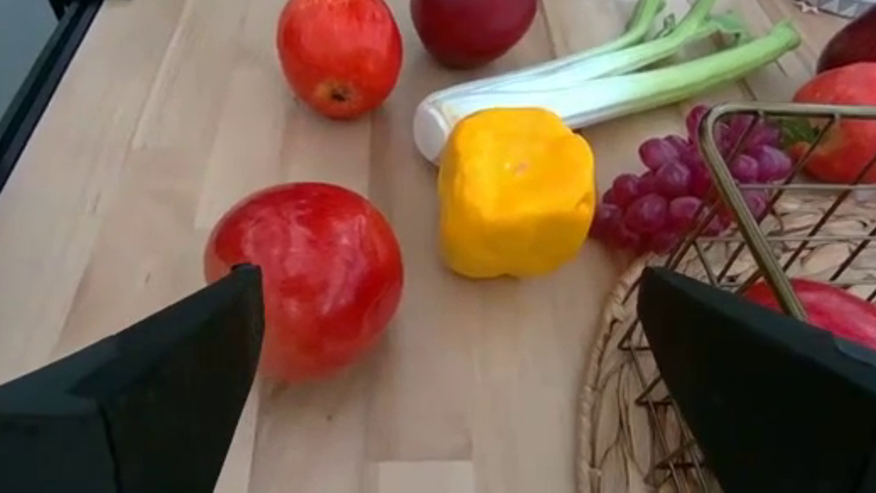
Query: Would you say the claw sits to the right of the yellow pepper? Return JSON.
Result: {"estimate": false}
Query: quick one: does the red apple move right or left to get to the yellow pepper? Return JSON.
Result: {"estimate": "right"}
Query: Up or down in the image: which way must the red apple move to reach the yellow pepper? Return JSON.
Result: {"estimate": "up"}
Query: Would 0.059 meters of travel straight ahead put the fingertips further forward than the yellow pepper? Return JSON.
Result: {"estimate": false}
